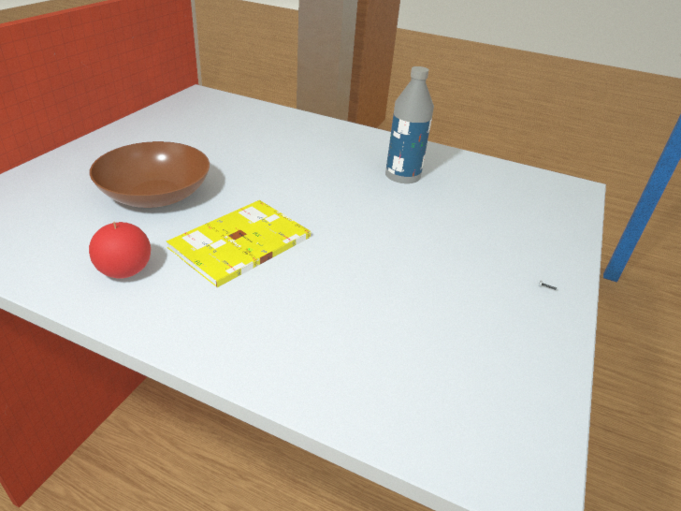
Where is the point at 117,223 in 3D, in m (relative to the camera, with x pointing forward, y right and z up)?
(0.700, -0.303, 0.044)

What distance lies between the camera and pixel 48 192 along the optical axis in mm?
879

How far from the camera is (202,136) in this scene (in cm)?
109.5

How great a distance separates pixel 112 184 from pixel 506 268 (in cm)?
66.5

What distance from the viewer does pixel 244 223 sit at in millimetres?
826

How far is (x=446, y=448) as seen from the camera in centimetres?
54.5

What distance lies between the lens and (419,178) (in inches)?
39.51

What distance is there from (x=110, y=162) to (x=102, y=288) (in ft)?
0.98

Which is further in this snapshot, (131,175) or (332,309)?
(131,175)

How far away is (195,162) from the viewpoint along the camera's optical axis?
0.93m

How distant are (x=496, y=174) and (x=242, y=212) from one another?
523 mm

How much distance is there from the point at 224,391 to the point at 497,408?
308 mm

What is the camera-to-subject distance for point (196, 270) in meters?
0.74

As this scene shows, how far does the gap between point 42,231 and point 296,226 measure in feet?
1.27

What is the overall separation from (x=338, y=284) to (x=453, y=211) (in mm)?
296

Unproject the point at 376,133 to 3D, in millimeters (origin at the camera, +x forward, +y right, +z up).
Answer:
(1169, 81, 275)

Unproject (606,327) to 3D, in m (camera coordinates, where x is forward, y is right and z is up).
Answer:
(1.865, 0.947, -0.254)

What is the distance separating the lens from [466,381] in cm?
61.9

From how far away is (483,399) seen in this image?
60.0 cm
